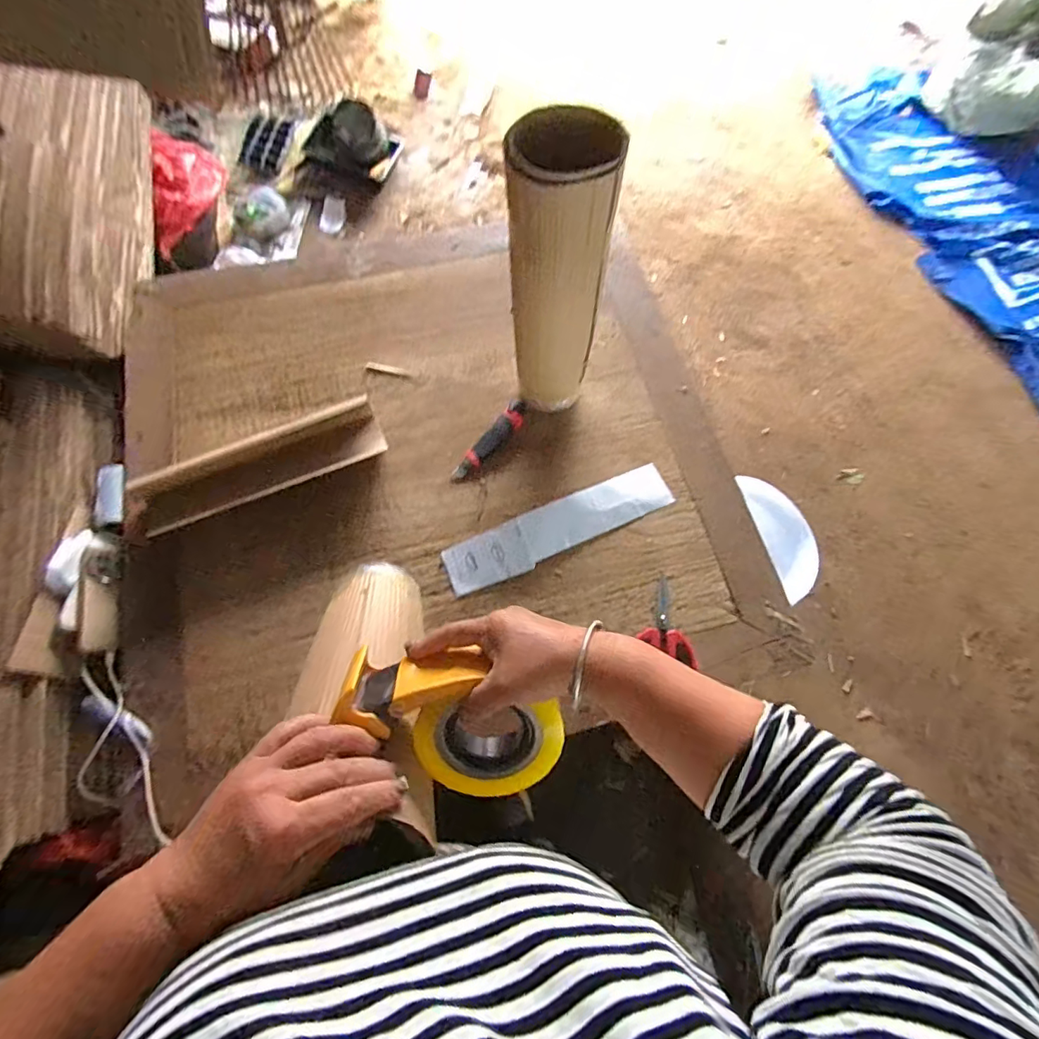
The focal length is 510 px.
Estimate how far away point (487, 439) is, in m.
0.862
